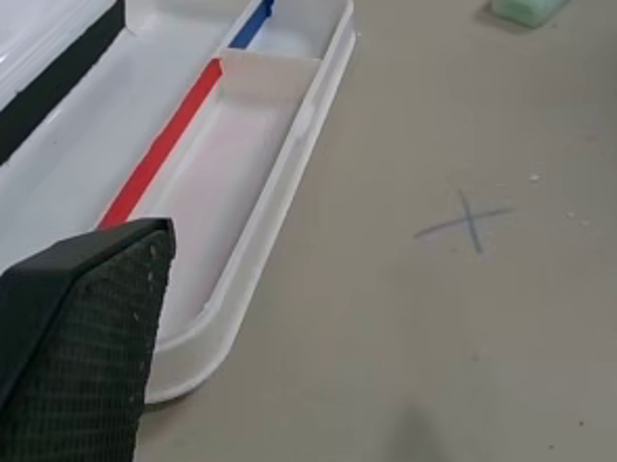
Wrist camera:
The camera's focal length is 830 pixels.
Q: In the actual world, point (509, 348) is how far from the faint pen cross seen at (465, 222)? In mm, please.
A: ~51 mm
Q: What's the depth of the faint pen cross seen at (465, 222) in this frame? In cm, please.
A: ~24.9 cm
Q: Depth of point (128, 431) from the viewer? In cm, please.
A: ~9.0 cm
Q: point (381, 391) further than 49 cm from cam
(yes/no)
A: No
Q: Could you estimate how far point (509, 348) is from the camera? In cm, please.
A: ~21.0 cm
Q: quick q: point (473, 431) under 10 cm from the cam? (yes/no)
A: No
